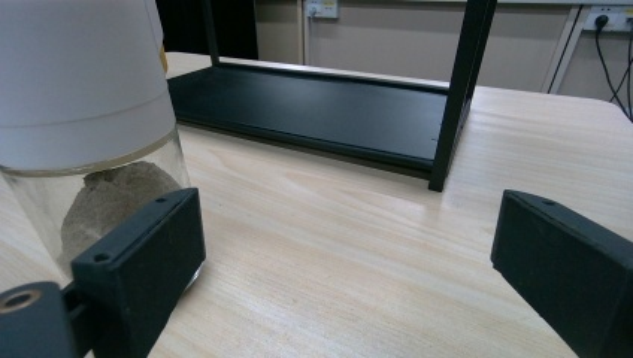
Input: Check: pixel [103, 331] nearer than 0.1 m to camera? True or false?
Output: true
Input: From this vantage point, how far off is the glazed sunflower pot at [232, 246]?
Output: I don't see any glazed sunflower pot in this image.
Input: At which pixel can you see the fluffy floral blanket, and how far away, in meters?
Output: This photo doesn't show any fluffy floral blanket.
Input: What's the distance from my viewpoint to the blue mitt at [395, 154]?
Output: I'd need a view that shows the blue mitt, and this one doesn't.
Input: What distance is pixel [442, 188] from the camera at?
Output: I'd say 0.293 m.
